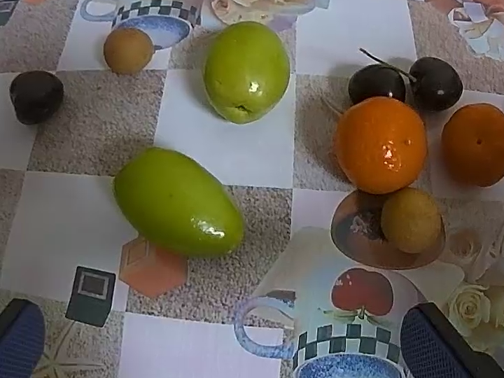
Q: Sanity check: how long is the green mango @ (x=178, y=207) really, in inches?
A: Around 2.0 inches, longest side.
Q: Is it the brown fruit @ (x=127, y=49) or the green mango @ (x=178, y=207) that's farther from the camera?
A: That would be the brown fruit.
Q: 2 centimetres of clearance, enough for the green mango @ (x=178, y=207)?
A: nope
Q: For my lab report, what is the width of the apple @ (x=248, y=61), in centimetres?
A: It measures about 3.9 centimetres.
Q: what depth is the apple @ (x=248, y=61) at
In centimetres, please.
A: It's roughly 17.8 centimetres from the lens.
